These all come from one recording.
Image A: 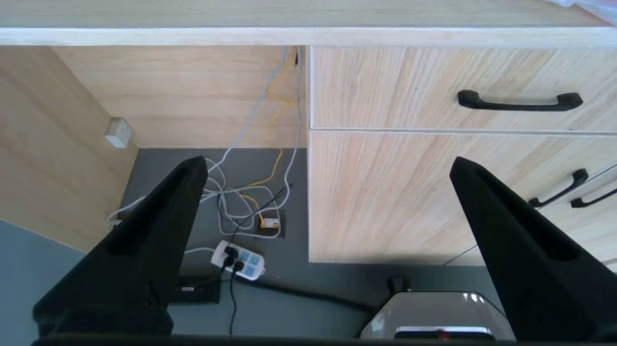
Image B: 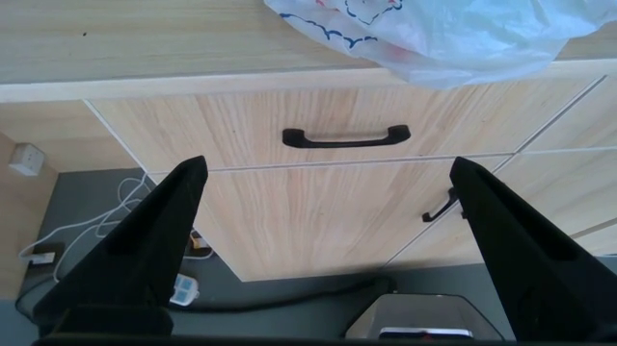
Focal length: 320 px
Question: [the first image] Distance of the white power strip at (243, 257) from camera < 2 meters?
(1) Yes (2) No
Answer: (1) Yes

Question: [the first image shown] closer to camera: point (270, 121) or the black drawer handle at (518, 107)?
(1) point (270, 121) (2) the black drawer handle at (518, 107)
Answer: (2) the black drawer handle at (518, 107)

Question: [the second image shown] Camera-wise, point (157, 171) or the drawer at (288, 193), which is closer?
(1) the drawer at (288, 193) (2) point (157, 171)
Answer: (2) point (157, 171)

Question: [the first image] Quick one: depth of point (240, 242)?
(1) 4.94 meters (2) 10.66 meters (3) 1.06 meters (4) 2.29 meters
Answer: (3) 1.06 meters

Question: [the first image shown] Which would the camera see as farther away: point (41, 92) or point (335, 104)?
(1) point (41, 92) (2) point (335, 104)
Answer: (1) point (41, 92)

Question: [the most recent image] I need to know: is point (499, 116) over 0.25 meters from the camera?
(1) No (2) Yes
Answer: (2) Yes

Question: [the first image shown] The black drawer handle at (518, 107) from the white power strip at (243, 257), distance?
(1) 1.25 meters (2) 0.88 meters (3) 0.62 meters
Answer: (2) 0.88 meters

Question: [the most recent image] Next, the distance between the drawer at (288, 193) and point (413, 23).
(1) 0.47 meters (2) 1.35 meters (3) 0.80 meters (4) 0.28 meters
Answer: (4) 0.28 meters

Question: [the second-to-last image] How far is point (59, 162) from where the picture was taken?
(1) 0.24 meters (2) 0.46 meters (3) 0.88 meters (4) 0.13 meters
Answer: (3) 0.88 meters

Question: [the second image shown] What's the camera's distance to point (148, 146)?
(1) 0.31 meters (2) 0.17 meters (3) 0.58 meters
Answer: (1) 0.31 meters

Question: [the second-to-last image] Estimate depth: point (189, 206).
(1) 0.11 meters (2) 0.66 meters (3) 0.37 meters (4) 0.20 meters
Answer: (1) 0.11 meters

